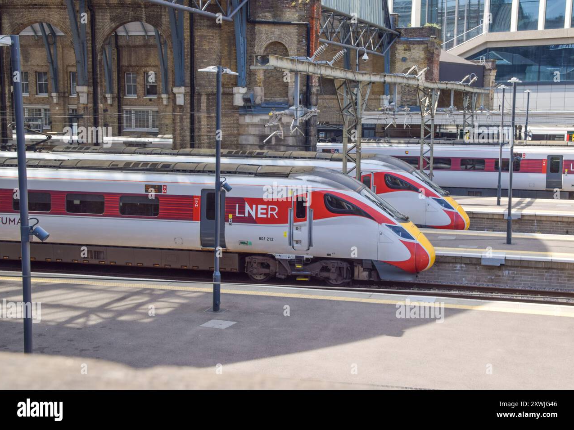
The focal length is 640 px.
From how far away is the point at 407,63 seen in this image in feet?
172

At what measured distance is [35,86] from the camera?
61571 millimetres

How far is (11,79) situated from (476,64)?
42679mm

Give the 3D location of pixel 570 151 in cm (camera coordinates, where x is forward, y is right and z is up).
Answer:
(3546, 1567, 349)

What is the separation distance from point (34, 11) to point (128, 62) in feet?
69.8

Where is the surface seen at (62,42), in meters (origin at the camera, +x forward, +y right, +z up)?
(59.82, -20.89, 16.04)

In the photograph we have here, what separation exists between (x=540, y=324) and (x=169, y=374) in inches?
466

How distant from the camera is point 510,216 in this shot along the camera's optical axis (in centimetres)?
2325

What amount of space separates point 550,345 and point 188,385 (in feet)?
34.8

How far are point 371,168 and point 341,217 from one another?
27.0ft

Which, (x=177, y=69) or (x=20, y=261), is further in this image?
(x=177, y=69)

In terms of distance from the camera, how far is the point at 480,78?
209ft

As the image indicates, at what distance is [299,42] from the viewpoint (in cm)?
3497

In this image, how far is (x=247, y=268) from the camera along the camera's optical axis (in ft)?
62.5

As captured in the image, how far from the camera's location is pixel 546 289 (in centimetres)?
2015

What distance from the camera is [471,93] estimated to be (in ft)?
149

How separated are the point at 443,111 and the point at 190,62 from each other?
24.0 meters

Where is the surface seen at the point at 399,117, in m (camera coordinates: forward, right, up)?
(48.59, 8.52, 7.41)

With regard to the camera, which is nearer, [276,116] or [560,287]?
[560,287]

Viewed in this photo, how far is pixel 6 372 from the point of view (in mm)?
3223

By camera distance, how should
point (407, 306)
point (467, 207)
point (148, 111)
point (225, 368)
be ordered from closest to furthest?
1. point (225, 368)
2. point (407, 306)
3. point (467, 207)
4. point (148, 111)
